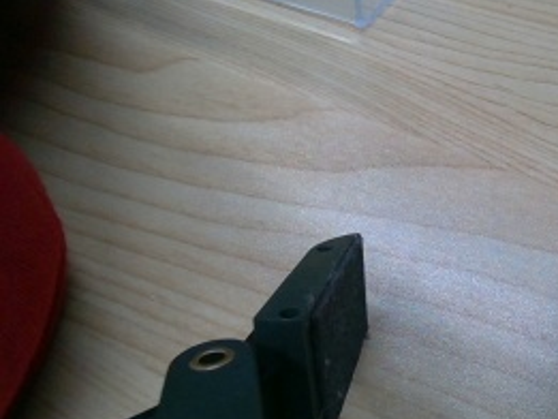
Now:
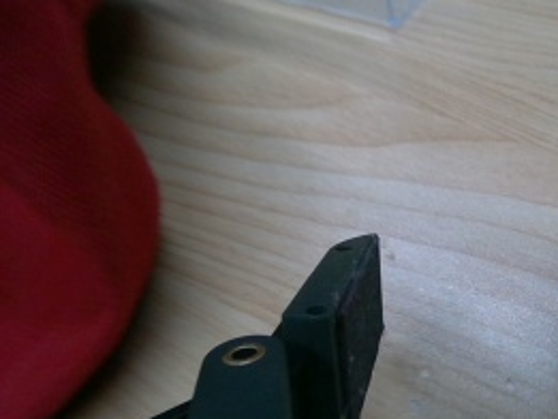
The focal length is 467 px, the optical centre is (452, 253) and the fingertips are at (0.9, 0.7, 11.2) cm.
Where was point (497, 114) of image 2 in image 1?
[480, 135]
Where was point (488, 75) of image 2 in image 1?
[470, 88]
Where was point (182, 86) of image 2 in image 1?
[108, 89]
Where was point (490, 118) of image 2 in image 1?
[473, 140]
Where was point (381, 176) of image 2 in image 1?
[345, 209]
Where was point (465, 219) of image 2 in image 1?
[443, 264]
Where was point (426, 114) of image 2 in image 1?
[398, 133]
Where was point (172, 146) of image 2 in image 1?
[93, 164]
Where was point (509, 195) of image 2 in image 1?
[495, 236]
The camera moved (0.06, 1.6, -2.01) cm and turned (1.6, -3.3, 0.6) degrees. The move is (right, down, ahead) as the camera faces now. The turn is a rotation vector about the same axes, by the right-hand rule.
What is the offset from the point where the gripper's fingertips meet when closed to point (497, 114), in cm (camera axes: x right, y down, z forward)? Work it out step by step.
In image 1: (480, 135)
Lens distortion: small
Without the rotation = (480, 135) rotated by (-1.6, 3.3, -0.6) degrees = (506, 148)
Shift in y = 148 − 114 = 34 px
Pixels from centre = 148 − 253 = -105 px
Depth = (focal length × move down − pixels from centre × move ahead) / shift = (467 × 1.6 − (-105) × (-2.01)) / 34 = (747.2 − 211.05) / 34 = 536.15 / 34 = 15.8 cm
Right of the camera = (x − centre x) × depth / focal length = (497 − 452) × 15.8 / 467 = 1.5 cm
Down from the camera = (y − centre y) × depth / focal length = (114 − 253) × 15.8 / 467 = -4.7 cm
From the fingertips = (right, down, depth) − fingertips = (1.5, -4.7, 15.8) − (0.9, 0.7, 11.2) = (0.6, -5.4, 4.6) cm
Would closing now pinch that exact spot? no
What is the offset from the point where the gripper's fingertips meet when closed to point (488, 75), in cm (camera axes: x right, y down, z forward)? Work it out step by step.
In image 1: (470, 88)
Lens distortion: small
Without the rotation = (470, 88) rotated by (-1.6, 3.3, -0.6) degrees = (495, 102)
Shift in y = 102 − 75 = 27 px
Pixels from centre = 102 − 253 = -151 px
Depth = (focal length × move down − pixels from centre × move ahead) / shift = (467 × 1.6 − (-151) × (-2.01)) / 27 = (747.2 − 303.51) / 27 = 443.69 / 27 = 16.4 cm
Right of the camera = (x − centre x) × depth / focal length = (488 − 452) × 16.4 / 467 = 1.3 cm
Down from the camera = (y − centre y) × depth / focal length = (75 − 253) × 16.4 / 467 = -6.3 cm
From the fingertips = (right, down, depth) − fingertips = (1.3, -6.3, 16.4) − (0.9, 0.7, 11.2) = (0.4, -7.0, 5.2) cm
Would closing now pinch that exact spot? no
